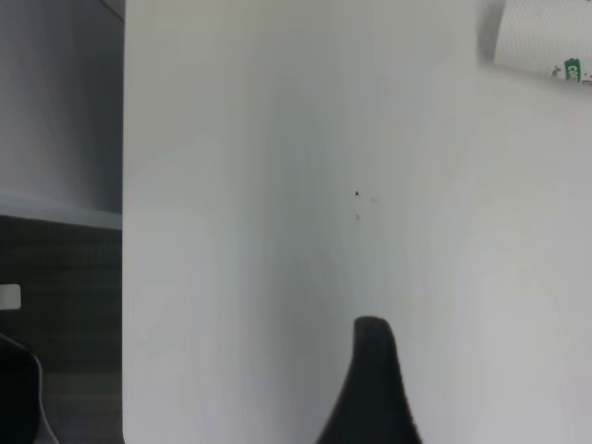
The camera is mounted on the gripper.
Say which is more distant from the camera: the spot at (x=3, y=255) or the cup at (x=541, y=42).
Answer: The spot at (x=3, y=255) lies farther out.
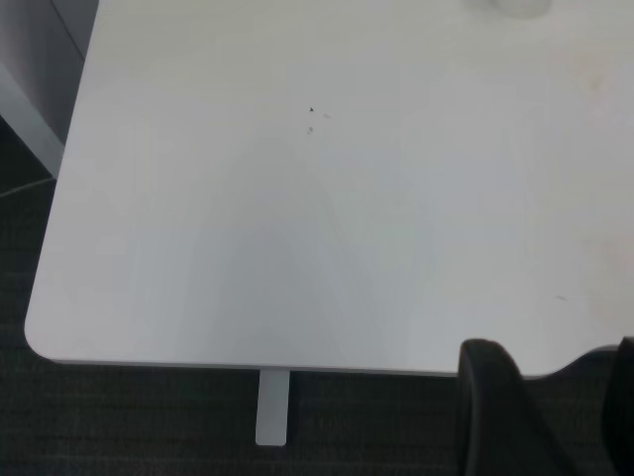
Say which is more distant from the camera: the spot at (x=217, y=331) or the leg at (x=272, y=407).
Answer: The leg at (x=272, y=407) lies farther out.
